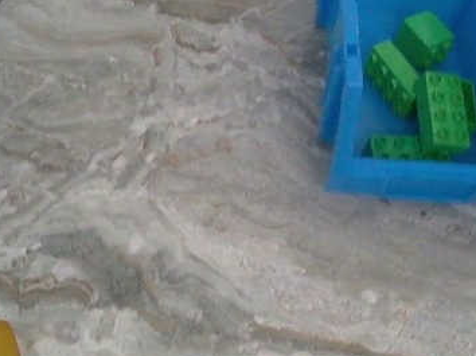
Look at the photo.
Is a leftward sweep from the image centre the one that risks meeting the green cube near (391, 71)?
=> no
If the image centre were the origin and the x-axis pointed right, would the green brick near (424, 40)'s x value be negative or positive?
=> positive
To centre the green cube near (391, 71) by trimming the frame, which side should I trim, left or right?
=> left
